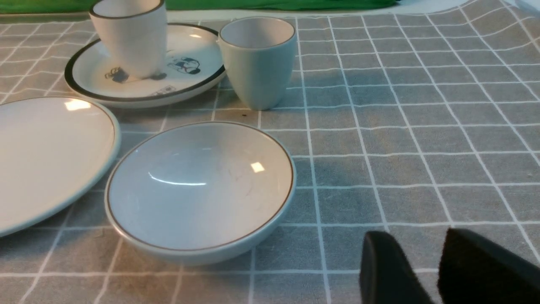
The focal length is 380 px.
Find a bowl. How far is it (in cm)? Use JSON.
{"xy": [198, 185], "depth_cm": 30.6}
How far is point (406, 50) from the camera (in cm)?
47.9
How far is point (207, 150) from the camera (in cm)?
31.4
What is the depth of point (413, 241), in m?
0.265
